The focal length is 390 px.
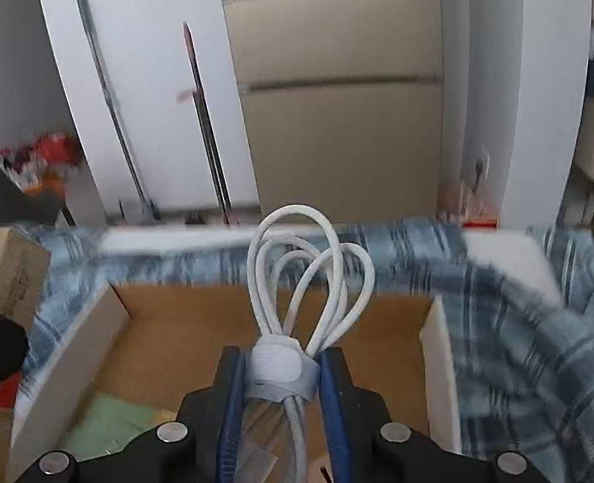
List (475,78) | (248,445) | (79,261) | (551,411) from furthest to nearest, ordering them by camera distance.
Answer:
1. (475,78)
2. (79,261)
3. (551,411)
4. (248,445)

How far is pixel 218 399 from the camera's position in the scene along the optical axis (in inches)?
3.49

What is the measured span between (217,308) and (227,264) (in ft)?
0.231

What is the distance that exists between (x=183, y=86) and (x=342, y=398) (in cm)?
156.0

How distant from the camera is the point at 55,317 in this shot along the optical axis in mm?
299

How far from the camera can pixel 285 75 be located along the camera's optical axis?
911 mm

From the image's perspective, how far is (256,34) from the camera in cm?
85.2

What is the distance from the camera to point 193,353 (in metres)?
0.262

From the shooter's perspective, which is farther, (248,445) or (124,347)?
(124,347)

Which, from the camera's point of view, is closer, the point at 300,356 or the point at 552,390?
the point at 300,356

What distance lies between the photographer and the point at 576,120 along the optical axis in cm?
93.2

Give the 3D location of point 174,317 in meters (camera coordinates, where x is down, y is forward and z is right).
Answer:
(0.057, 0.282, -0.092)

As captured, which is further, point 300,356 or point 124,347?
point 124,347

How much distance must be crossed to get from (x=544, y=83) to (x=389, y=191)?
1.900ft

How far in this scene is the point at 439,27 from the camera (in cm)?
79.2

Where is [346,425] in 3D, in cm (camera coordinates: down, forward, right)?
(4.2, 8.2, 1.2)

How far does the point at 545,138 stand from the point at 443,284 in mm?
1025

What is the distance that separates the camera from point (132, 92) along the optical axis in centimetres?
144.8

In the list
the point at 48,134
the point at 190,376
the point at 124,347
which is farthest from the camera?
the point at 48,134

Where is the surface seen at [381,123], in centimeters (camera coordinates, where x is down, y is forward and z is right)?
(-30.3, 95.9, 21.9)

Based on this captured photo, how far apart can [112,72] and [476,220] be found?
4.995 feet

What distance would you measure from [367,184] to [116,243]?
31.41 inches

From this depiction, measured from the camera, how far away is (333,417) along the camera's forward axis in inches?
3.49
